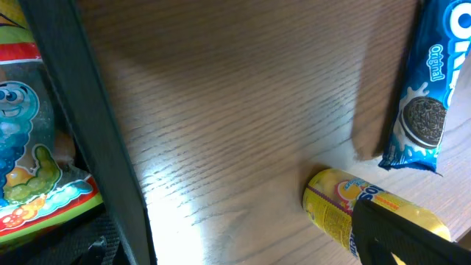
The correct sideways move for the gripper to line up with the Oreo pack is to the right.
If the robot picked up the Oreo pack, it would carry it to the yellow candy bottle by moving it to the left in the frame.
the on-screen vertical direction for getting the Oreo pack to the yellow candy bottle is down
